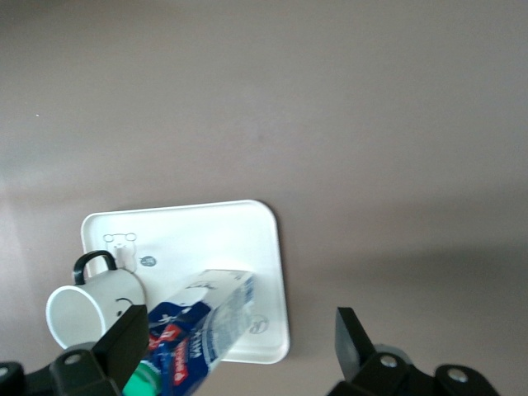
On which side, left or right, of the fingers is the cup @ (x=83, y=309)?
left
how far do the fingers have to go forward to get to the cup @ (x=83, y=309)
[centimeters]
29.2
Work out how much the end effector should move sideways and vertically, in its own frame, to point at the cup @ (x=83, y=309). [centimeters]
left by 25.6 and down by 13.8
